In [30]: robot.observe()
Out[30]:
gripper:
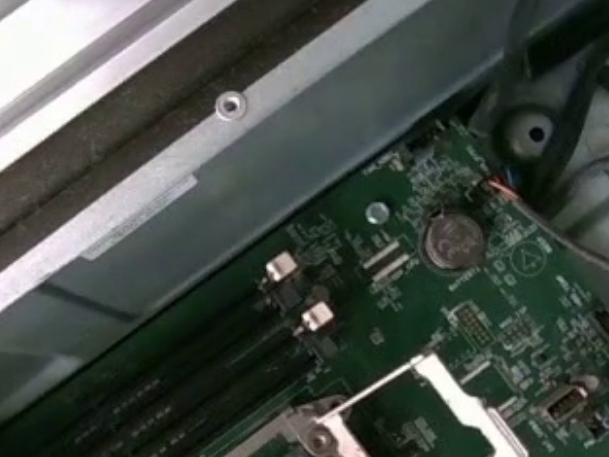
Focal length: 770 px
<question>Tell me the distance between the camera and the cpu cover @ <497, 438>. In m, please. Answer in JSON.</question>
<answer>{"result_m": 0.209}</answer>
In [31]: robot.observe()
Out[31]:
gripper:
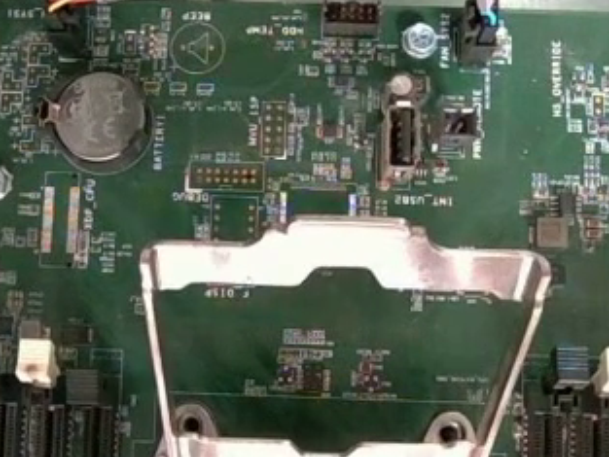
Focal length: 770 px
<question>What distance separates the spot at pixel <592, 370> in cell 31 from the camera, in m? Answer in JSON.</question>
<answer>{"result_m": 0.164}</answer>
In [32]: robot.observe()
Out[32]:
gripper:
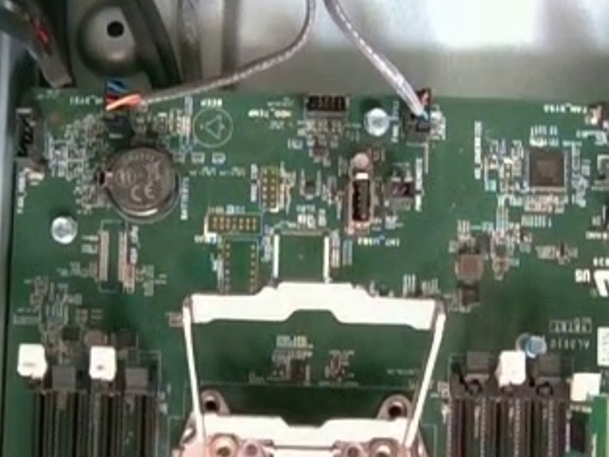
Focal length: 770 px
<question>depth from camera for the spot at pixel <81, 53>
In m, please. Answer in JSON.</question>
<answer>{"result_m": 0.260}</answer>
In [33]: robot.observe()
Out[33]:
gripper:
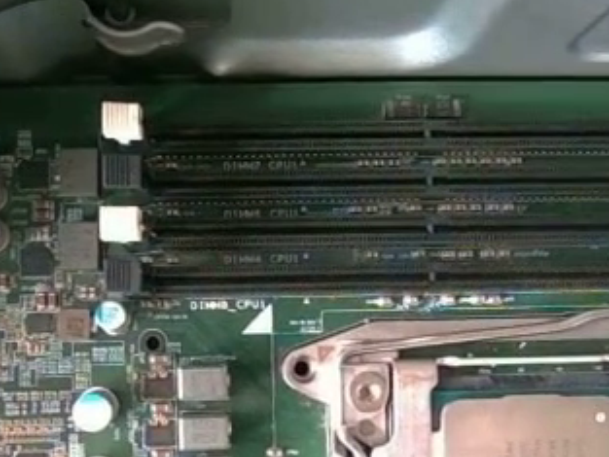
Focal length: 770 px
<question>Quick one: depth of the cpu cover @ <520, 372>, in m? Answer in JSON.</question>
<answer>{"result_m": 0.165}</answer>
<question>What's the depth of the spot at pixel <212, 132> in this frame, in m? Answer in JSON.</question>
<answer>{"result_m": 0.169}</answer>
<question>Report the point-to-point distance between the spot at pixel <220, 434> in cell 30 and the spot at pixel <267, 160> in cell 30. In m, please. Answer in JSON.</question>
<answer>{"result_m": 0.107}</answer>
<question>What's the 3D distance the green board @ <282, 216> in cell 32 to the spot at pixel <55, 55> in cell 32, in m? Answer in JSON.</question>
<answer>{"result_m": 0.082}</answer>
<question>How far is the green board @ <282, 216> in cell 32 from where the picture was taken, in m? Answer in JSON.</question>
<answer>{"result_m": 0.237}</answer>
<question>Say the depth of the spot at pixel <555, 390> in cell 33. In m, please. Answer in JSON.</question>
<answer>{"result_m": 0.164}</answer>
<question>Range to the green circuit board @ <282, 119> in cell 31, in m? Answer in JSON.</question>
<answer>{"result_m": 0.177}</answer>
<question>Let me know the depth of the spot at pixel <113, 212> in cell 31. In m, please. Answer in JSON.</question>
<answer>{"result_m": 0.171}</answer>
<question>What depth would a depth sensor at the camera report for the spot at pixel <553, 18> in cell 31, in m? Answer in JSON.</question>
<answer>{"result_m": 0.185}</answer>
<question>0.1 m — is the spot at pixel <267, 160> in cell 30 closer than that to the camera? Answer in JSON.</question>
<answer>{"result": false}</answer>
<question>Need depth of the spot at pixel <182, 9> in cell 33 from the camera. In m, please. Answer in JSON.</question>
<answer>{"result_m": 0.149}</answer>
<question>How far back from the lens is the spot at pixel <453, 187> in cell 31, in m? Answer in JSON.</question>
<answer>{"result_m": 0.175}</answer>
